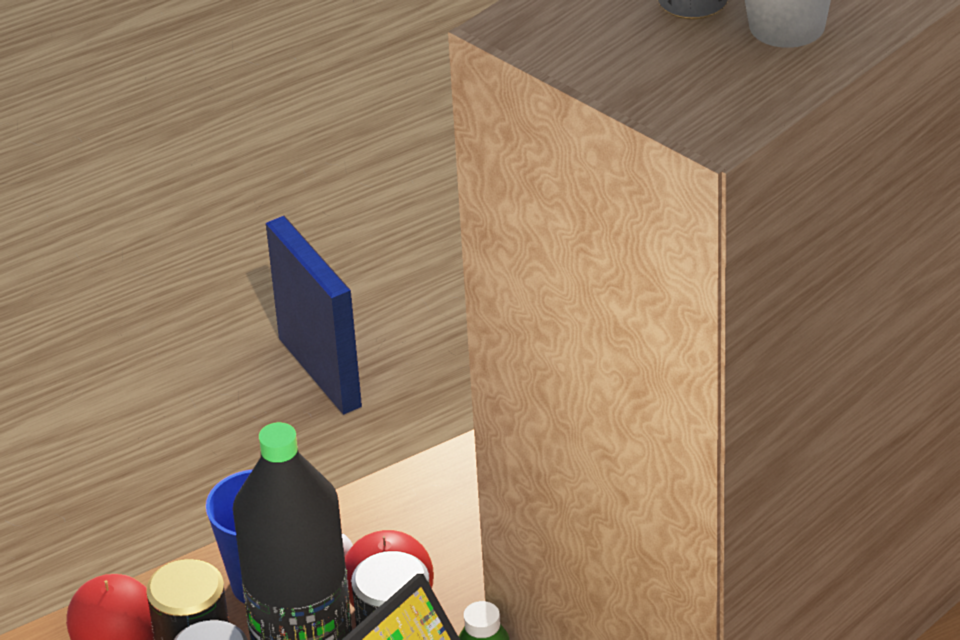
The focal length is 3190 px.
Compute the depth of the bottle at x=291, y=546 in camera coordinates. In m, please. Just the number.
2.60
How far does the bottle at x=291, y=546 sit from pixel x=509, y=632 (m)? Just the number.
0.25
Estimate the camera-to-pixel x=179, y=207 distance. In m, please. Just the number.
4.83
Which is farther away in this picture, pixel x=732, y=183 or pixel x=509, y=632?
pixel x=509, y=632
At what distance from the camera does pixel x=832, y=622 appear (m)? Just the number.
2.66
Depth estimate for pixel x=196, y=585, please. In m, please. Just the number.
2.72
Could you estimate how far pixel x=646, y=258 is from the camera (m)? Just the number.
2.33
